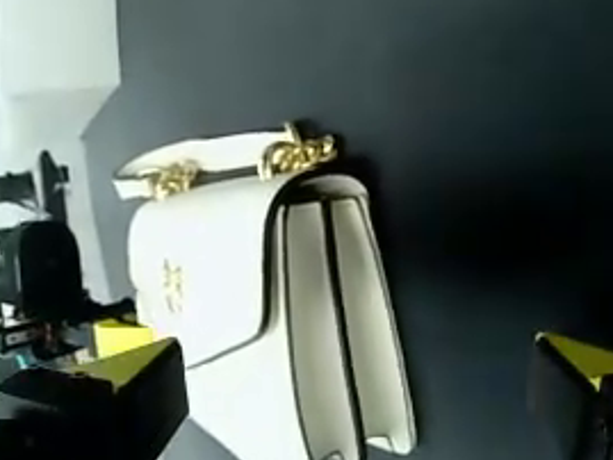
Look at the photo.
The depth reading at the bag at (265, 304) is 17.3 cm.
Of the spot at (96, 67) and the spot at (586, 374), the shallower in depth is the spot at (586, 374).
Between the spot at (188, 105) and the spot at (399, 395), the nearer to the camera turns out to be the spot at (399, 395).
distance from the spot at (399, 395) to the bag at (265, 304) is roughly 7.1 cm
